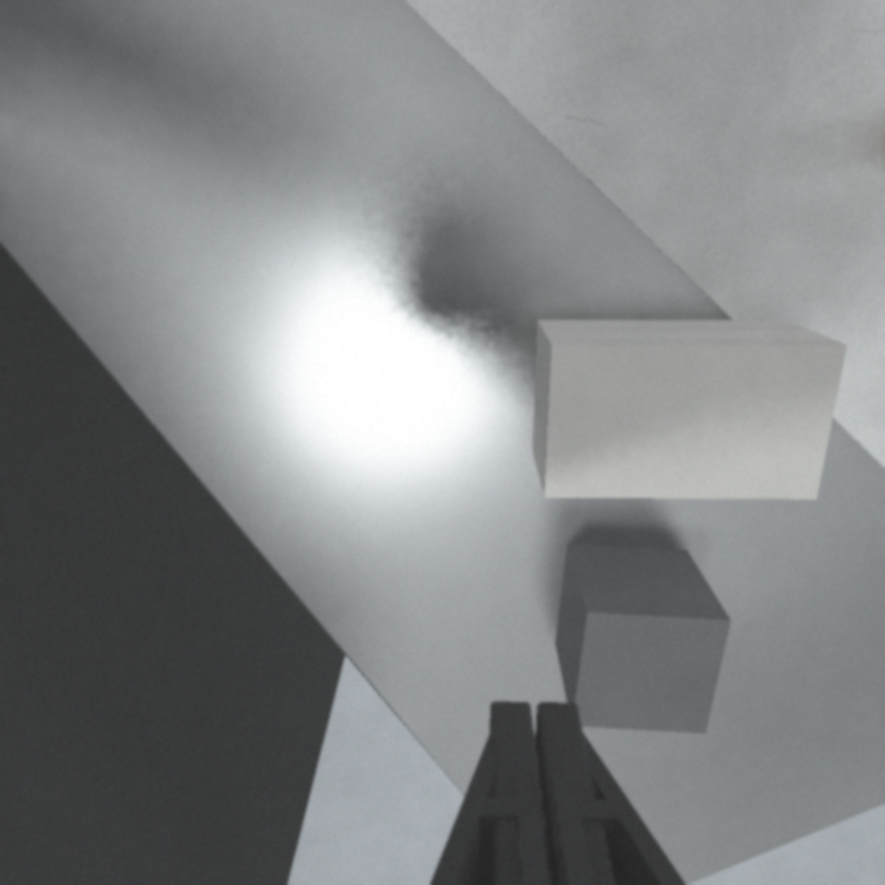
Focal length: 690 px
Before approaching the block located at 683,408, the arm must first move 4.5 cm to the right and 3.0 cm up.
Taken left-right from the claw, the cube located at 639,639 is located 4.0 cm to the right.
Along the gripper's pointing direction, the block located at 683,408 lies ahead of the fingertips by 8.7 cm.
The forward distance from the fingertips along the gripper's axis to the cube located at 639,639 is 8.2 cm.
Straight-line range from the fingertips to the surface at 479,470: 12.3 cm.
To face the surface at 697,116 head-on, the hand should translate 5.1 cm to the right and 10.2 cm up.
